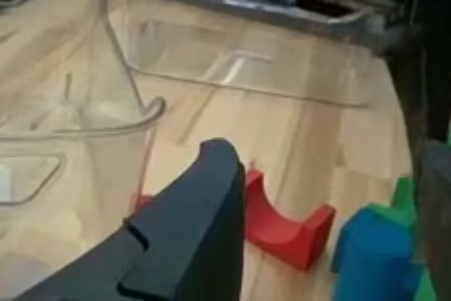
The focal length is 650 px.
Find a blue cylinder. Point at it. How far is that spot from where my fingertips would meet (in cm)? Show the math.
Where the fingertips would meet: at (329, 177), depth ≈ 11.0 cm
Blue cylinder: at (376, 246), depth ≈ 31.0 cm
Ahead = object depth - fingertip depth = 31.0 - 11.0 = 20.0 cm
Right of the fingertips ≈ 4.1 cm
Down from the fingertips ≈ 6.8 cm
Straight-line distance = sqrt(ahead^2 + right^2 + down^2) = sqrt(20.0^2 + 4.1^2 + 6.8^2) = 21.5 cm
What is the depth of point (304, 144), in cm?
46.3
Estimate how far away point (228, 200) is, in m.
0.083
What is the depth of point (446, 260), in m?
0.091
